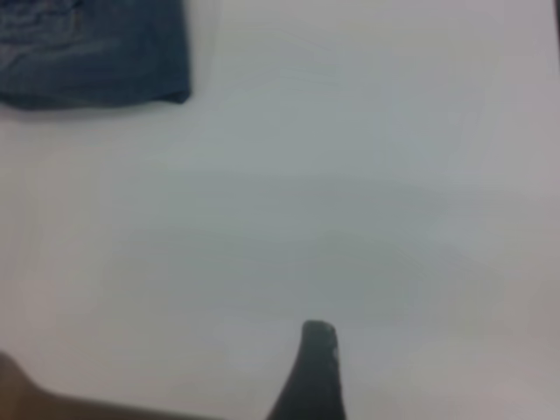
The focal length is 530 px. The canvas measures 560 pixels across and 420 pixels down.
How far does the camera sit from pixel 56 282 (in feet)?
1.386

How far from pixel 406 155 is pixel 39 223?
1.036 feet

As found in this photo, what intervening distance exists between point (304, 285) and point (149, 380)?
133 millimetres

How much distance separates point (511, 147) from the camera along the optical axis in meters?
0.461

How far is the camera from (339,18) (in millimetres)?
543

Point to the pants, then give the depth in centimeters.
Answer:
(88, 52), 48.1 centimeters

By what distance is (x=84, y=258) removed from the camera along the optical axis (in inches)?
16.98

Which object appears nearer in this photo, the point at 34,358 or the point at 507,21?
the point at 34,358

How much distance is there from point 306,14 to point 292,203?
8.57 inches

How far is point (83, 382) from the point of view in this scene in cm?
38.3

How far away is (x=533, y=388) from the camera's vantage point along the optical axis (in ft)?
1.204

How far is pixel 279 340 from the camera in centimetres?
39.3

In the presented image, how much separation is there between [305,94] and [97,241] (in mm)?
229

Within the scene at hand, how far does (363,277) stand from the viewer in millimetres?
413

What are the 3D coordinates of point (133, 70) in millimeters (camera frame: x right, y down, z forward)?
(-130, -133, 492)

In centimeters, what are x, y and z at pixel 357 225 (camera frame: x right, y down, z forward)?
(6.7, 0.9, 43.5)
